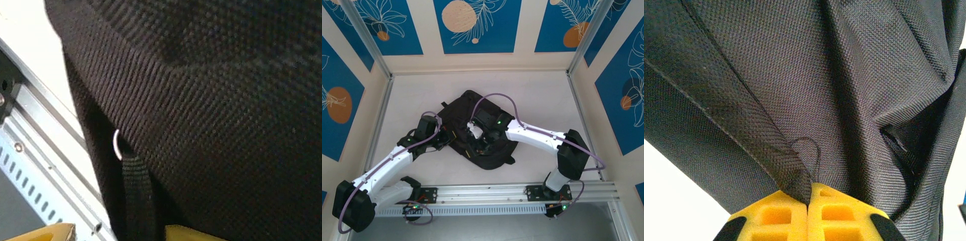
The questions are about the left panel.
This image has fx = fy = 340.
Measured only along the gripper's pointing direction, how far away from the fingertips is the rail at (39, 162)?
about 198mm
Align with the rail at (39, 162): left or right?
left
